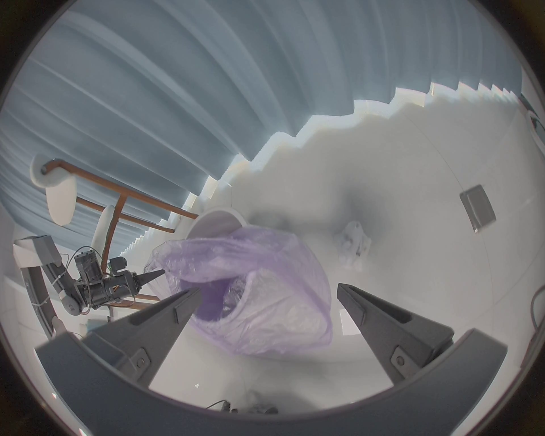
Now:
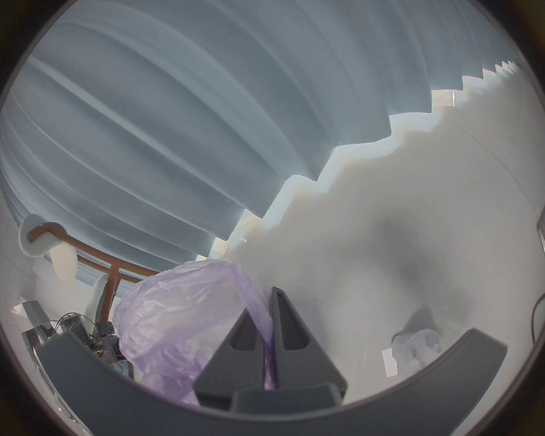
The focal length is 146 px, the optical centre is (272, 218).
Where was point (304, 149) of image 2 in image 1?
[289, 113]
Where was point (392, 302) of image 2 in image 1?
[335, 211]
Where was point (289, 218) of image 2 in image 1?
[271, 162]
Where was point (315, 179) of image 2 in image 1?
[294, 136]
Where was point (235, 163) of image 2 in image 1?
[237, 116]
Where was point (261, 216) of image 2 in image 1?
[250, 160]
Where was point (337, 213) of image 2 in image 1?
[306, 159]
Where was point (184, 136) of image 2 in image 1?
[205, 91]
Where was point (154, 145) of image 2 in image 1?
[181, 94]
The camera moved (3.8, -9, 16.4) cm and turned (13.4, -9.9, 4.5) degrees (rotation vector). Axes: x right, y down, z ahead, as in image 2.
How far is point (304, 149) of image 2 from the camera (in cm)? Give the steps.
Match in image 1: (289, 113)
Lens distortion: too large to triangulate
Depth ≈ 32.9 cm
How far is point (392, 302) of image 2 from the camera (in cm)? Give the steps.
Match in image 1: (335, 211)
Lens distortion: too large to triangulate
Depth ≈ 18.2 cm
